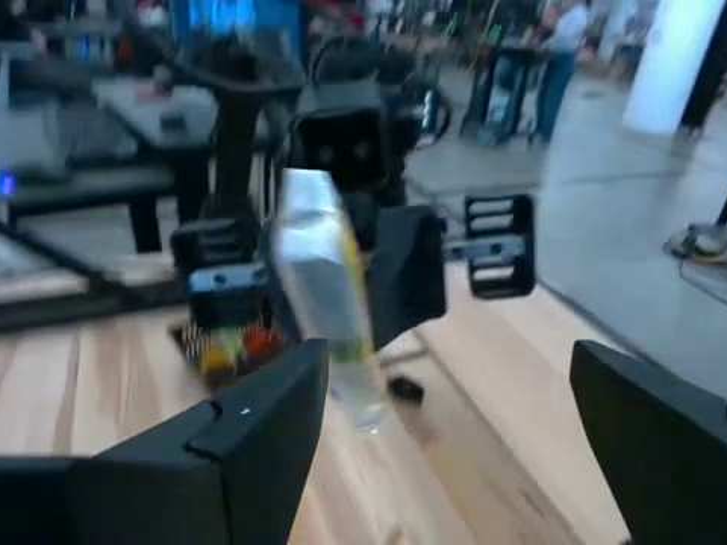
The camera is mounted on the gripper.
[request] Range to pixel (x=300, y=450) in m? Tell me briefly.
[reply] The range from the camera to pixel (x=300, y=450) is 0.09 m.
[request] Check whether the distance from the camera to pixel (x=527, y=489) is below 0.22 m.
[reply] no
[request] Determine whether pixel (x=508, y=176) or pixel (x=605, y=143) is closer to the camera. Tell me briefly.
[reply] The nearer to the camera, of pixel (x=508, y=176) and pixel (x=605, y=143), is pixel (x=508, y=176).
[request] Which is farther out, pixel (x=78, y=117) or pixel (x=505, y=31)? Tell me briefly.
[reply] Checking pixel (x=78, y=117) against pixel (x=505, y=31), the farther from the camera turns out to be pixel (x=505, y=31).
